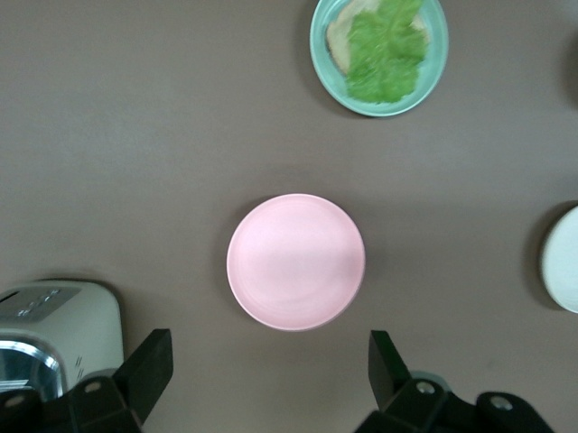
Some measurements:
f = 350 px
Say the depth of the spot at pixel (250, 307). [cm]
50.2 centimetres
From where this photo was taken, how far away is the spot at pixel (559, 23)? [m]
0.545 metres
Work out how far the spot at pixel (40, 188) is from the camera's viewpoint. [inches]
18.0 inches
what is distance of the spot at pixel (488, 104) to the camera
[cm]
54.3 centimetres
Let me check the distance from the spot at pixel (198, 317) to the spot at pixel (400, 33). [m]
0.490 metres
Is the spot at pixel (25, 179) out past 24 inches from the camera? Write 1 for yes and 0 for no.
0
